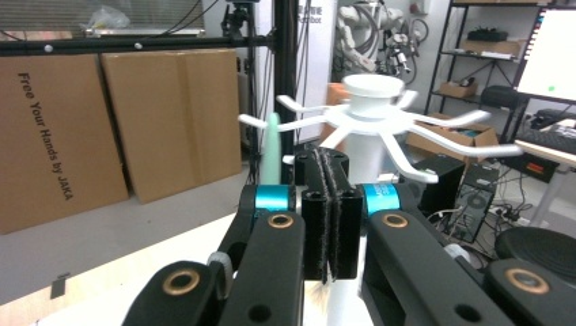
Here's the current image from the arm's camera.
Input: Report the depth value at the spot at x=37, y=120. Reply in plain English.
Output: About 4.9 feet from the camera.
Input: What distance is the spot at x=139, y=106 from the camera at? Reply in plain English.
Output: Its depth is about 5.5 feet.
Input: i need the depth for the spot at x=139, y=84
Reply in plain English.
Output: Roughly 5.3 feet from the viewpoint.
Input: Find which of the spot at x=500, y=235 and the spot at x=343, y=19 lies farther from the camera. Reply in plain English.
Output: That's the spot at x=343, y=19.
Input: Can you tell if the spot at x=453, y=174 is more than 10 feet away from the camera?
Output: No.
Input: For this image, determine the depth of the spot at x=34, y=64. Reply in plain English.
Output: 4.6 feet.
